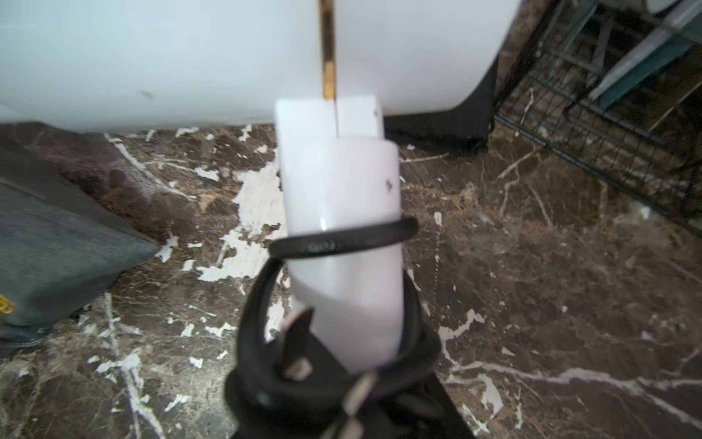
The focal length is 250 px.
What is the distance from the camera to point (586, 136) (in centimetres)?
23.8

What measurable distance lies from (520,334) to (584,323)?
5.6cm

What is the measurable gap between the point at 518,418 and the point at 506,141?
0.22 m

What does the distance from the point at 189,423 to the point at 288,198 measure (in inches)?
8.40

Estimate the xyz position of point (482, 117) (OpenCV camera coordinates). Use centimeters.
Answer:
(11.9, -8.5, 21.8)

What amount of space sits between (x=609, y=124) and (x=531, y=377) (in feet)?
0.78

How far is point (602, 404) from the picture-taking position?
190mm

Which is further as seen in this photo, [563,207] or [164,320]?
[563,207]

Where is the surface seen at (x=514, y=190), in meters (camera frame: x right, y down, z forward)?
(0.153, -0.026, 0.227)

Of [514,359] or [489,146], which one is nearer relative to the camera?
[514,359]

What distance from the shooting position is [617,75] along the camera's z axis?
8.39 inches

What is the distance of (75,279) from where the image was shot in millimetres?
153

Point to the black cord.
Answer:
[342,236]

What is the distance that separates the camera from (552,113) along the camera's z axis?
244 mm

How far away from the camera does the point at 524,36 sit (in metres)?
0.27

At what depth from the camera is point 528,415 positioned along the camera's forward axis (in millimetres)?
187

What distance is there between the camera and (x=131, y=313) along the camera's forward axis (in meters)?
0.20

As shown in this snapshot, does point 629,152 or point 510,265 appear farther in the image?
point 629,152
